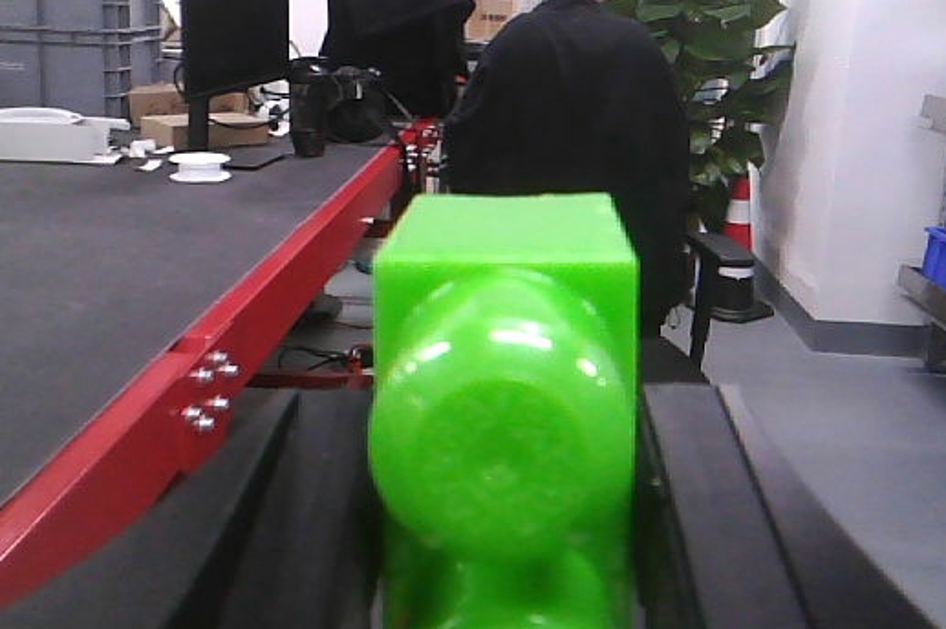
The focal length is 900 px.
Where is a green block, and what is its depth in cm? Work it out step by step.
Position in the image: (505, 295)
Edges: (370, 431), (634, 431)
Size in the image = 634 - 370 = 264 px
Real size ≈ 2.6 cm
Depth = focal length · real size / size in the image = 900 · 2.6 / 264 = 8.9 cm
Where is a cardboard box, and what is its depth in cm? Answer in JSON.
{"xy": [165, 128], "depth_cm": 189.2}
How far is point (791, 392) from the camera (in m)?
2.650
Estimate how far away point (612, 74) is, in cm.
200.1
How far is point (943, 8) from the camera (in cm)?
270.8
